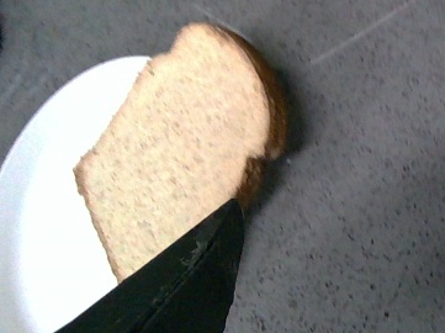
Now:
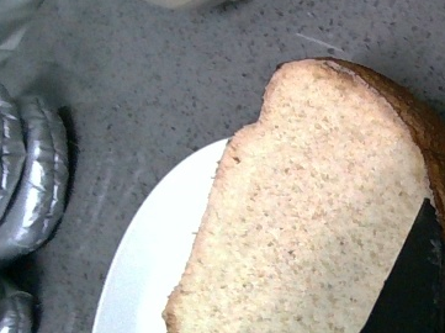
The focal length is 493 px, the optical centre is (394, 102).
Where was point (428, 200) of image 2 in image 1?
on the gripper
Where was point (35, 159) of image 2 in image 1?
out of view
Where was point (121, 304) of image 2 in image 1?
[24, 150]
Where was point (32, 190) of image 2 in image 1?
out of view
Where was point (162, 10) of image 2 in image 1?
out of view
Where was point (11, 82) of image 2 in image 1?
out of view
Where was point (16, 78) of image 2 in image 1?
out of view
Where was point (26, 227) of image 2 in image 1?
out of view
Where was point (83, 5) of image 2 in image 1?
out of view
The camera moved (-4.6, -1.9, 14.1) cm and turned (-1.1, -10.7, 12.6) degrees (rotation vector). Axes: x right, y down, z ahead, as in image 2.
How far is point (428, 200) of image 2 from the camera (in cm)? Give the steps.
Match in image 1: it moves with the camera, so can't triangulate
Depth by eye ~ 9.9 cm
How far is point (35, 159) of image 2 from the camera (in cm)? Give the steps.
Match in image 1: out of view, so can't triangulate
Depth by eye ~ 27.8 cm
